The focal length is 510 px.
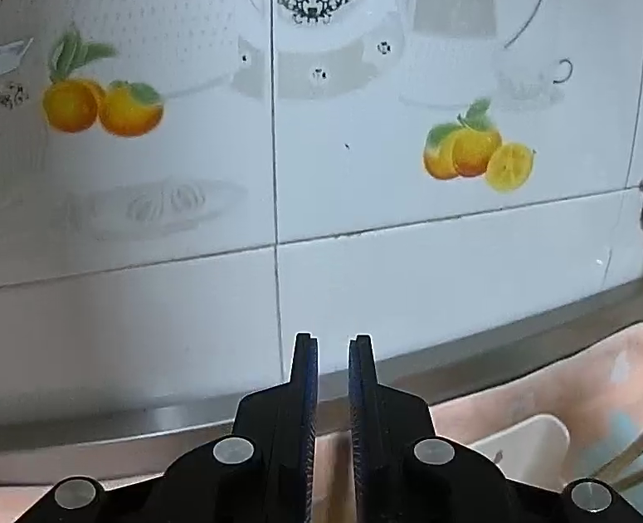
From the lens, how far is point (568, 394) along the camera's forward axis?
450 millimetres

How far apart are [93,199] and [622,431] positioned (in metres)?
0.505

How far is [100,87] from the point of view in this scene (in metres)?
0.234

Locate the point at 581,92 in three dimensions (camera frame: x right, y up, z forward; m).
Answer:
(0.201, 0.127, 0.343)

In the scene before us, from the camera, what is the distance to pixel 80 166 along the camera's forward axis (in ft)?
0.812

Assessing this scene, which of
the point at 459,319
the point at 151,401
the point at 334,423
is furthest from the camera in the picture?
the point at 459,319

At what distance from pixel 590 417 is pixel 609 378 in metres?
0.050

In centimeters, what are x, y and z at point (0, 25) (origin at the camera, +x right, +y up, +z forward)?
(-16.2, 11.4, 19.9)

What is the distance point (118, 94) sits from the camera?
239 mm

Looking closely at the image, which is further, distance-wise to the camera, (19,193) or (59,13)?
(19,193)

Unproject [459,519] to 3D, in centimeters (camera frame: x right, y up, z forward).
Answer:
(1.9, -3.6, 6.3)

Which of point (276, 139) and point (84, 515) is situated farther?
point (276, 139)

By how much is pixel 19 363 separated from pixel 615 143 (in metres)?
0.485

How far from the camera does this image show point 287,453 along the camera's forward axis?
81 millimetres

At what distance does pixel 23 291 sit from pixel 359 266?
0.702 ft

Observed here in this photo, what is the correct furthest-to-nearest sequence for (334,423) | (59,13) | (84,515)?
1. (334,423)
2. (59,13)
3. (84,515)

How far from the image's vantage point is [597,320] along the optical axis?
0.440m

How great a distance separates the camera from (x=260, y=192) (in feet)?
0.956

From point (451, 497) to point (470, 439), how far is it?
38.3cm

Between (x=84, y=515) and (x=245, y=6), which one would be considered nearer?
(x=84, y=515)

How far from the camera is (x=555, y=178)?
0.370 m

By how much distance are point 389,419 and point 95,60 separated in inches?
8.89

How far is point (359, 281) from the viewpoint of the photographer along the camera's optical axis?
344 millimetres
